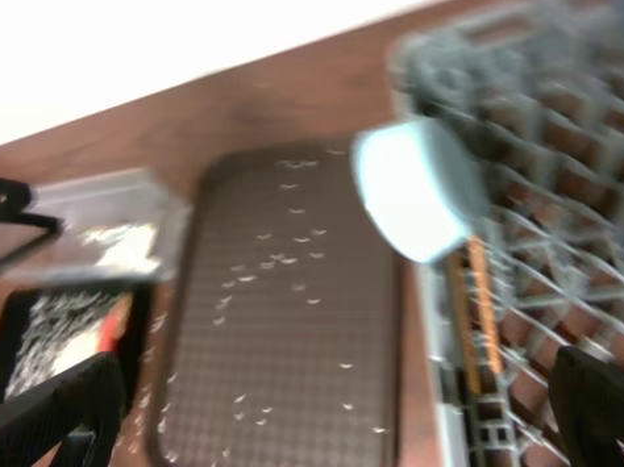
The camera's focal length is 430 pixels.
gripper advance to level with the brown tray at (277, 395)	10.6 inches
the brown tray side relative to gripper (left/right)	left
hand-cam up/down offset from the gripper axis to the brown tray	down 11.1 inches
